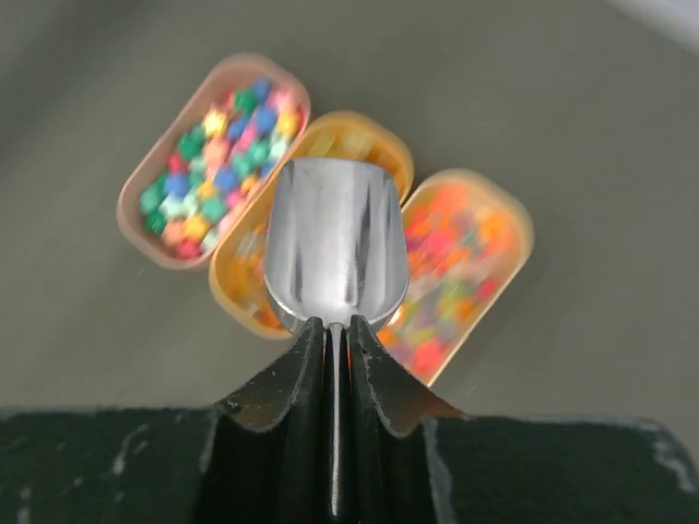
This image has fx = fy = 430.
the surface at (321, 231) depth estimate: 180 mm
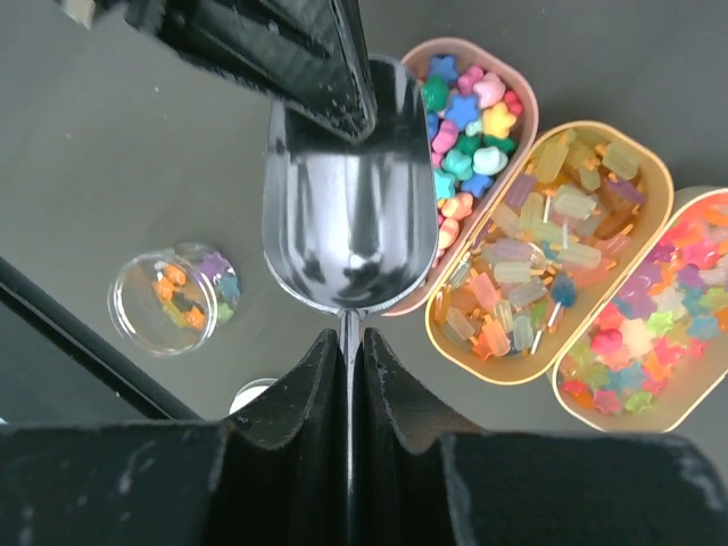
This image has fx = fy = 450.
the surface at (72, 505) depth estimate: 30 mm
